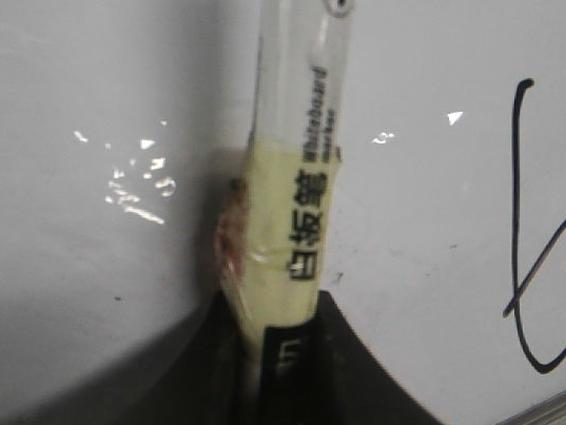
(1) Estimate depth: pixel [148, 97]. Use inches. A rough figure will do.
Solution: 4 in
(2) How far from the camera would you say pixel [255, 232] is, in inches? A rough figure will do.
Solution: 3 in
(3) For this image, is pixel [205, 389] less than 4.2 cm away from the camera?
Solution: no
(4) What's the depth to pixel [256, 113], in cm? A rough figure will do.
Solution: 8 cm
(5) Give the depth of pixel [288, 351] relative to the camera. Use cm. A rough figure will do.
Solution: 9 cm
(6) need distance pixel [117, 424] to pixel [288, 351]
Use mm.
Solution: 32 mm
